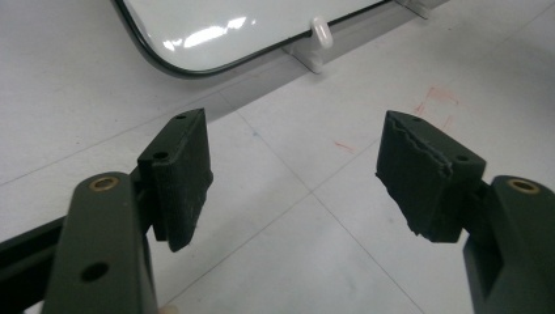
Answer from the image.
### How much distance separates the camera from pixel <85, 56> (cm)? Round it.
19 cm.

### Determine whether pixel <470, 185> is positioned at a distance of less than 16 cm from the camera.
Yes.

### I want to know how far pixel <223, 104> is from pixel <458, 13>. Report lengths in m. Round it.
0.31 m.

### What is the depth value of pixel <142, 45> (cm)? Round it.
14 cm.

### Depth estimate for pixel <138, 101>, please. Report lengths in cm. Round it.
18 cm.

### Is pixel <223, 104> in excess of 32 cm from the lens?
No.

